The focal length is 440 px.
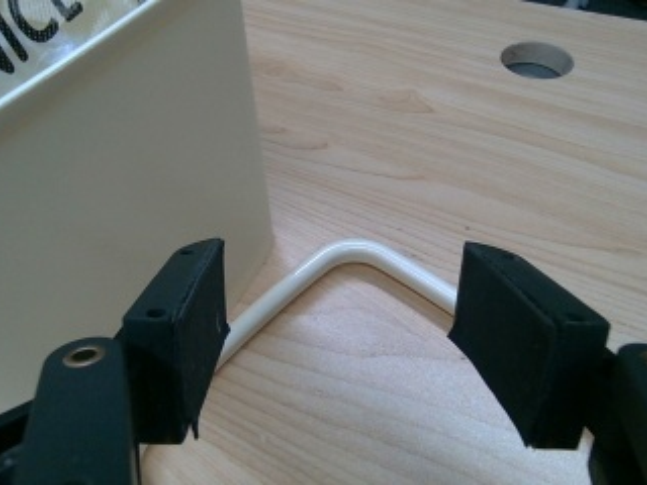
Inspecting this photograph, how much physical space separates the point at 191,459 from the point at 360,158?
0.620ft

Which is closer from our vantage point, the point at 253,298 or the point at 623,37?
the point at 253,298

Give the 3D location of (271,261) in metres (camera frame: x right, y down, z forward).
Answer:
(-0.028, 0.010, 0.232)

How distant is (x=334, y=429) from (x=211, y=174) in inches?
4.46

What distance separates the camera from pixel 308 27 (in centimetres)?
37.7

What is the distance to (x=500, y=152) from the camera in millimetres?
272

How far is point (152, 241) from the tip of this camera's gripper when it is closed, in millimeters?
63

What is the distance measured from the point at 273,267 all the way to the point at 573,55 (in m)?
0.28

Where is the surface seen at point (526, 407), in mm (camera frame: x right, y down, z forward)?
(35, 28, 77)

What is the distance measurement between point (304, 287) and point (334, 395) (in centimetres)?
5.4

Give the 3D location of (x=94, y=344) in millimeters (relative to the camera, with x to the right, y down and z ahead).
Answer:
(-35, 16, 65)

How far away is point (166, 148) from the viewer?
135 millimetres

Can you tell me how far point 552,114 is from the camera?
291mm

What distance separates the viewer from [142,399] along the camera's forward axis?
7.0cm

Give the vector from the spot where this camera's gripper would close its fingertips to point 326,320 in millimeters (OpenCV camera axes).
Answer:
(-2, 31, 97)

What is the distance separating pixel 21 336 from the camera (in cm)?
10.0

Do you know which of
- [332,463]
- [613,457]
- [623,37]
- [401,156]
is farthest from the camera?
[623,37]

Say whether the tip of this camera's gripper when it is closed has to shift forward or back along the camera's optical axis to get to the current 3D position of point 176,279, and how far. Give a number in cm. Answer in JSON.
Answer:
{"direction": "back", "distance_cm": 3.2}

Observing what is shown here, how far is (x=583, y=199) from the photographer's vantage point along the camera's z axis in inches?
9.74

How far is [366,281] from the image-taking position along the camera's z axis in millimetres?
223

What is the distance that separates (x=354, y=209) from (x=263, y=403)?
4.59 inches

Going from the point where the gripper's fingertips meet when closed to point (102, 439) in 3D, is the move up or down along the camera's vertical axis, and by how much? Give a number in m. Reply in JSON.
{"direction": "down", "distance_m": 0.016}

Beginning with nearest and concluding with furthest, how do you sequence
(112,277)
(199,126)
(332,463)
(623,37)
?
(112,277), (199,126), (332,463), (623,37)

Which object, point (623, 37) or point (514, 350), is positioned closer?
point (514, 350)

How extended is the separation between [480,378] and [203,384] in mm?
145

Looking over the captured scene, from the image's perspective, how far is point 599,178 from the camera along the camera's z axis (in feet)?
0.84

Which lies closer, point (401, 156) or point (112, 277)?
point (112, 277)
